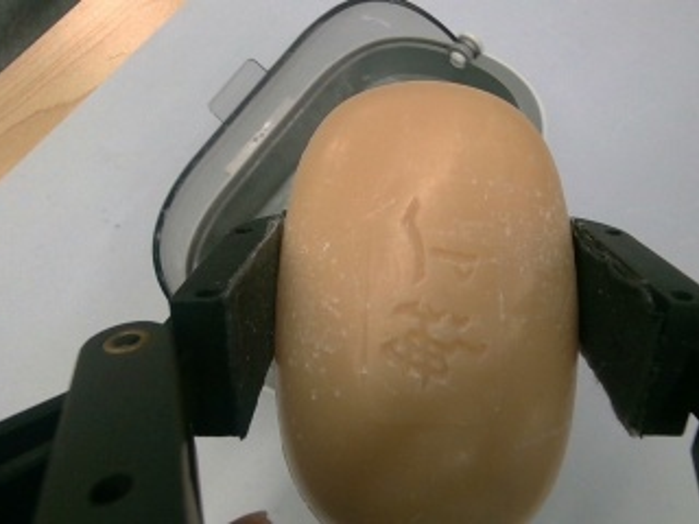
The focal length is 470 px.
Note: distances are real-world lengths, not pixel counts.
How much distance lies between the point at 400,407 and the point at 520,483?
0.088ft

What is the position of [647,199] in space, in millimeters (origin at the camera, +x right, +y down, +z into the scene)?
(120, -25, 180)

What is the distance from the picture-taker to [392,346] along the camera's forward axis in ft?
0.259

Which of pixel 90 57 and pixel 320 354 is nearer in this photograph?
pixel 320 354

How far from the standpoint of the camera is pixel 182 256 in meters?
0.152

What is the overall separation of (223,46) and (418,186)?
173 millimetres

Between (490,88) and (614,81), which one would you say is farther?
(614,81)

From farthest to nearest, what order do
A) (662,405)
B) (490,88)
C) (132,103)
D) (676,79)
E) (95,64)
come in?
(95,64) → (132,103) → (676,79) → (490,88) → (662,405)

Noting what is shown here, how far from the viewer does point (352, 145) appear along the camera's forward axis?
0.093 meters

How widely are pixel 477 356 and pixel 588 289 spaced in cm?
3.0

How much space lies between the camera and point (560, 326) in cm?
8.6

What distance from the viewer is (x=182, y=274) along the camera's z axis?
152 millimetres

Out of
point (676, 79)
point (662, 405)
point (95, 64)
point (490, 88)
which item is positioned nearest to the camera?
point (662, 405)

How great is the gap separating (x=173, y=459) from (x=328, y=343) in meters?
0.034

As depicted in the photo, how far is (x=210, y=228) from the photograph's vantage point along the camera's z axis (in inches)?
6.40

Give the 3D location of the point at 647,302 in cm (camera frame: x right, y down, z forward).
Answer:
(4.8, 0.6, 7.1)

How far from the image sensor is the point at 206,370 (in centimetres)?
7.7

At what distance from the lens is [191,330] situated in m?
0.075

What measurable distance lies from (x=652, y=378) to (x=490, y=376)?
25 millimetres

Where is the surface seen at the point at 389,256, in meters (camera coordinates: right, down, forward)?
(0.007, -0.001, 0.082)

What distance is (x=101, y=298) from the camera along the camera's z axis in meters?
0.202

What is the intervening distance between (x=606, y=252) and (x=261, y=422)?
142 millimetres

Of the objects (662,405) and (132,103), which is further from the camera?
(132,103)
